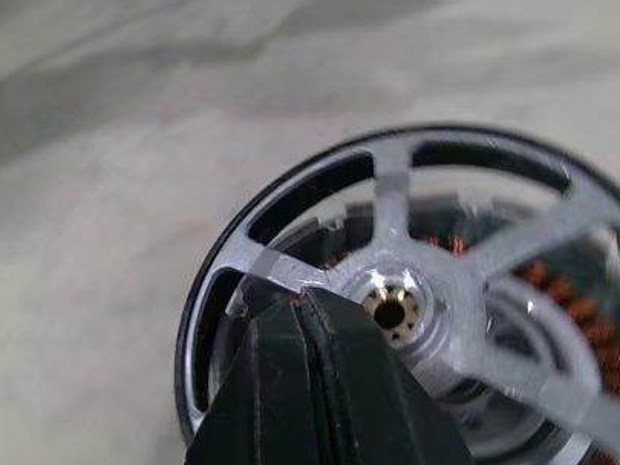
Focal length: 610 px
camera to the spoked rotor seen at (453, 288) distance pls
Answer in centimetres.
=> 10.6 centimetres
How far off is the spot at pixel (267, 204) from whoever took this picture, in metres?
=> 0.127 metres
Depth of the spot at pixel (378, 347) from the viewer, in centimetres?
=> 7.4 centimetres
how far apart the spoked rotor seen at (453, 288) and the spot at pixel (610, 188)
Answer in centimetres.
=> 3.5 centimetres
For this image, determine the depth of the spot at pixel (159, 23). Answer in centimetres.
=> 28.4 centimetres
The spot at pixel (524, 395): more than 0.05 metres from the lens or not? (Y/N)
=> Y
